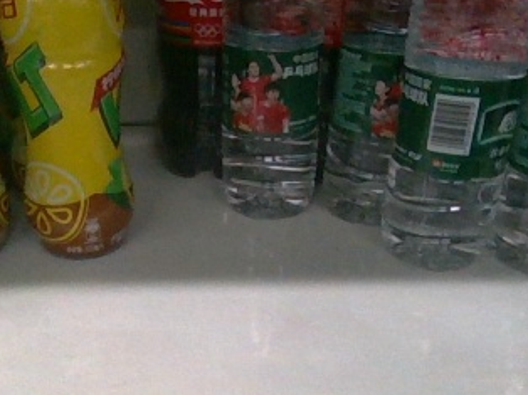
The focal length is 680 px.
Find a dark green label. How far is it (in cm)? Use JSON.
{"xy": [454, 128], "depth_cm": 35.9}
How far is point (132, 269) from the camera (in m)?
0.41
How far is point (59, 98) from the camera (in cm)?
35.7
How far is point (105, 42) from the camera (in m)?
0.35
